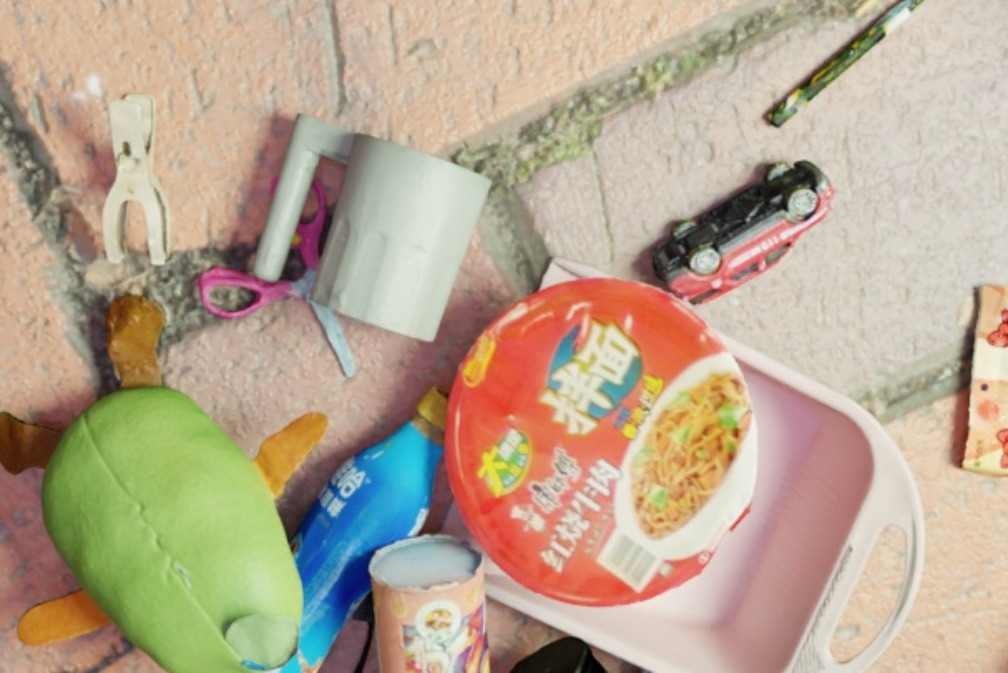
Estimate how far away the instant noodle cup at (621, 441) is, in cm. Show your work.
Endpoints: (600, 277), (600, 606)
True span: about 19.6 cm
Span in the image = 606 - 277 = 329 px
Focal length: about 1520 px
Distance = focal length * true span / span in the image = 1520 * 19.6 / 329 = 90.6 cm
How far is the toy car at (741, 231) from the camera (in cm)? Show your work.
Endpoints: (662, 283), (830, 182)
True span: about 12.2 cm
Span in the image = sqrt((830 - 662)^2 + (283 - 182)^2) = 196 px
Distance = focal length * true span / span in the image = 1520 * 12.2 / 196 = 94.6 cm
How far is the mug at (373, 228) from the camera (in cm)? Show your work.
Endpoints: (272, 196), (462, 260)
True span: about 11.9 cm
Span in the image = sqrt((462 - 272)^2 + (260 - 196)^2) = 200 px
Distance = focal length * true span / span in the image = 1520 * 11.9 / 200 = 90.4 cm
